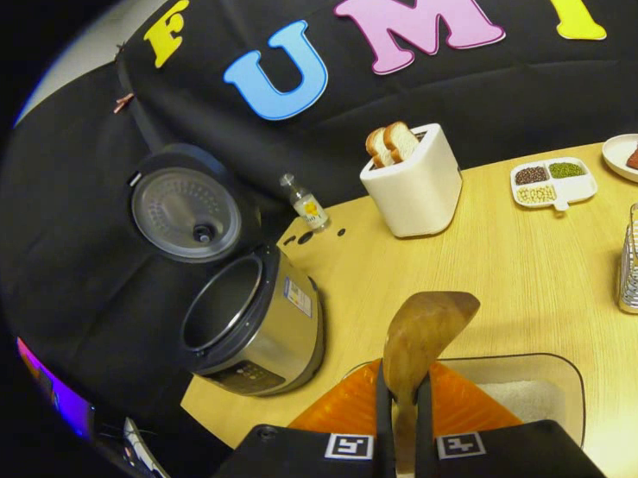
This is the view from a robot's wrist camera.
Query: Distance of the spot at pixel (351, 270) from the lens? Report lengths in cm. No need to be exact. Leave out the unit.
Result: 53
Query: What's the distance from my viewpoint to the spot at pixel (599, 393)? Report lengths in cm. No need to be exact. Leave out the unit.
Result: 11
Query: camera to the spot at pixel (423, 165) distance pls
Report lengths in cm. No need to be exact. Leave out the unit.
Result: 40
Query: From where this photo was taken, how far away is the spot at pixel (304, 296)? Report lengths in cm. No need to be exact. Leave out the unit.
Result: 40
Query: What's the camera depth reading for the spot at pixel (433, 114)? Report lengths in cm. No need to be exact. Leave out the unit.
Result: 58
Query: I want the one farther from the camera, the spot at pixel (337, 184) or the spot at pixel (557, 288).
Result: spot at pixel (337, 184)
